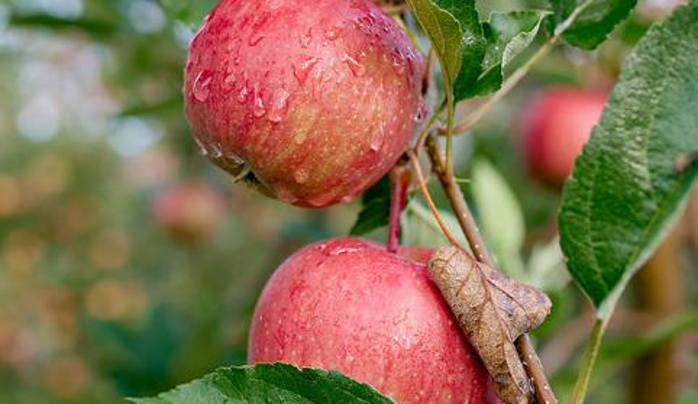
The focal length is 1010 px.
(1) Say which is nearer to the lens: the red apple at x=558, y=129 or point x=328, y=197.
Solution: It's point x=328, y=197.
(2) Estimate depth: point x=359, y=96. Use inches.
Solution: It's about 12.3 inches away.
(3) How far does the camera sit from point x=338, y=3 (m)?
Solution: Approximately 0.316 meters.
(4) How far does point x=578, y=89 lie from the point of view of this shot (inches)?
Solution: Looks like 26.5 inches.
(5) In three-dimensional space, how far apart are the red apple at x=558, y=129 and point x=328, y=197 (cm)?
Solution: Looks like 36.5 centimeters.
